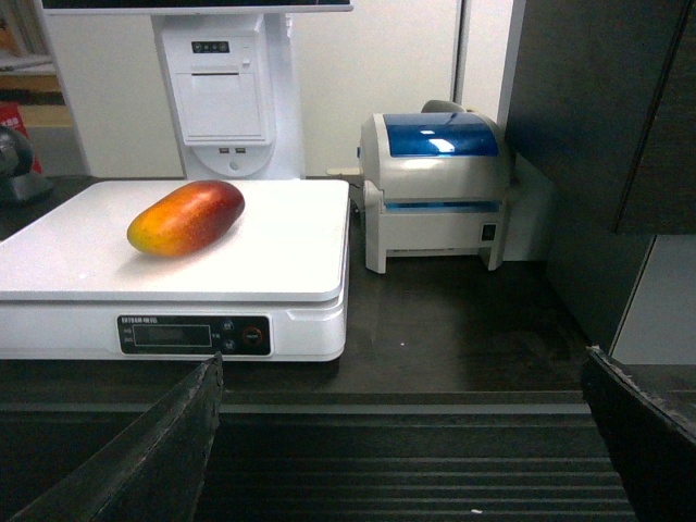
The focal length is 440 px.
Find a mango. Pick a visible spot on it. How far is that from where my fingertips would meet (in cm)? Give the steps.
Where the fingertips would meet: at (395, 369), depth ≈ 10.1 cm
Mango: at (197, 214), depth ≈ 39.8 cm
Forward = object depth - fingertip depth = 39.8 - 10.1 = 29.7 cm
Right of the fingertips ≈ -15.3 cm
Down from the fingertips ≈ -7.4 cm
Total distance = sqrt(forward^2 + right^2 + down^2) = sqrt(29.7^2 + (-15.3)^2 + (-7.4)^2) = 34.2 cm
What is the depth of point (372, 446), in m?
0.415
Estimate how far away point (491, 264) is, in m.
0.557
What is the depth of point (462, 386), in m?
0.390
